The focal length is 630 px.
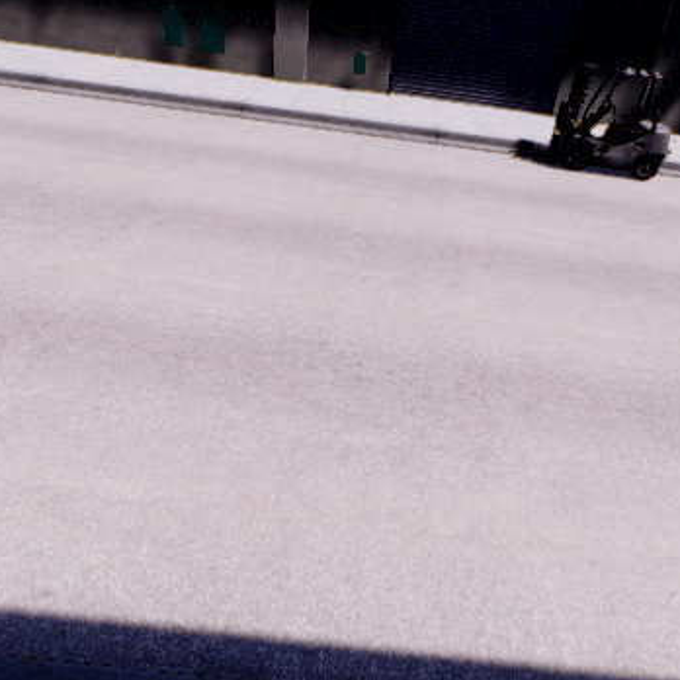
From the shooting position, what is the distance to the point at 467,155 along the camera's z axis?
15.6 meters

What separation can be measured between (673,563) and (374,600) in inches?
97.8

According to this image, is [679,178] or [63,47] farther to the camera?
[63,47]

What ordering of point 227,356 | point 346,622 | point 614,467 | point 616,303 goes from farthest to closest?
point 616,303
point 227,356
point 614,467
point 346,622

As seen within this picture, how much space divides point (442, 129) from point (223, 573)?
1434cm

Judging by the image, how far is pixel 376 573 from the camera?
4419 mm

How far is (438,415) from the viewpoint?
6.20 metres

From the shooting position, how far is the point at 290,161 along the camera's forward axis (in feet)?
44.2

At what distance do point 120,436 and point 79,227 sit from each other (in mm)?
4905

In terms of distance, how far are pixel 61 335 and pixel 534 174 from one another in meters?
11.5

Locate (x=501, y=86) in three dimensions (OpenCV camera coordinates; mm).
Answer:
(4967, -7590, 19720)

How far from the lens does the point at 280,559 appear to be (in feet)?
14.6

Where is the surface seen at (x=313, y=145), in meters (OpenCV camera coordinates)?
(-0.56, -4.34, 14.79)

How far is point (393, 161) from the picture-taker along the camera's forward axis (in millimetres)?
14381

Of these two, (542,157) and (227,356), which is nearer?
(227,356)

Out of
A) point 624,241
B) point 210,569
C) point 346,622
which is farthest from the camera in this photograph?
point 624,241

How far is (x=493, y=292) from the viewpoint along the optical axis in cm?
888

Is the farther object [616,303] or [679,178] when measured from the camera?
[679,178]

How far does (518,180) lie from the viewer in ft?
46.3

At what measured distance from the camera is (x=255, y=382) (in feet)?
21.0

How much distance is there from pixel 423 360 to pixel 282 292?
220 cm

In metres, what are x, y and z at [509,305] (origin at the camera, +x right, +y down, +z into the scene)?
(2.33, -0.43, 8.55)

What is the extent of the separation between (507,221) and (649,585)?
26.8 feet
